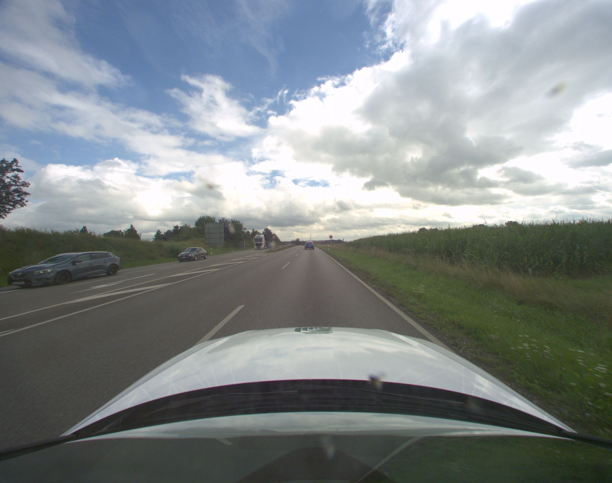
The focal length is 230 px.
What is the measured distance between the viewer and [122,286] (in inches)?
351

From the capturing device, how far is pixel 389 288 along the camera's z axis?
728 cm

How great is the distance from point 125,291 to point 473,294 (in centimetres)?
1106

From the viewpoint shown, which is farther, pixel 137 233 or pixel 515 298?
pixel 137 233

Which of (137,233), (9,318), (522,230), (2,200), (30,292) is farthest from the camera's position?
(137,233)

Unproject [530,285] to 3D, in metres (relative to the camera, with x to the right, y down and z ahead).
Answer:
(5.66, 1.15, 5.89)

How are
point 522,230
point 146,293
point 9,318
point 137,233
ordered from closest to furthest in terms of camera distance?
point 9,318, point 146,293, point 522,230, point 137,233

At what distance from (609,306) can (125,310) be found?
397 inches

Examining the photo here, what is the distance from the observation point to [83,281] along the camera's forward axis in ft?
37.3

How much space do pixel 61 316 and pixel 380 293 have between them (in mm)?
7822

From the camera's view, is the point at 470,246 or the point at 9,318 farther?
the point at 470,246

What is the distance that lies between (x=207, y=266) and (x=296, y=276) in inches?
343

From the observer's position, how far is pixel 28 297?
24.9 ft

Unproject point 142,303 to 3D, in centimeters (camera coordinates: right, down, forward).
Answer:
(-440, 165, 601)

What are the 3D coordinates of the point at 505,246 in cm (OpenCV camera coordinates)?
(791, 27, 929)

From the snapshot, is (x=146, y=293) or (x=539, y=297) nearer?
(x=539, y=297)

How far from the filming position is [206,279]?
387 inches

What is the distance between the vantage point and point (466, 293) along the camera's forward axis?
22.6 feet

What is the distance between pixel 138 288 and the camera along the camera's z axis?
325 inches

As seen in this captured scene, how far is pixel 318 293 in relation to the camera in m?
6.81

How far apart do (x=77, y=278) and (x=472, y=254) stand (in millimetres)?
18348

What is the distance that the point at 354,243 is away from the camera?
3608cm

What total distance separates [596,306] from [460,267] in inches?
178
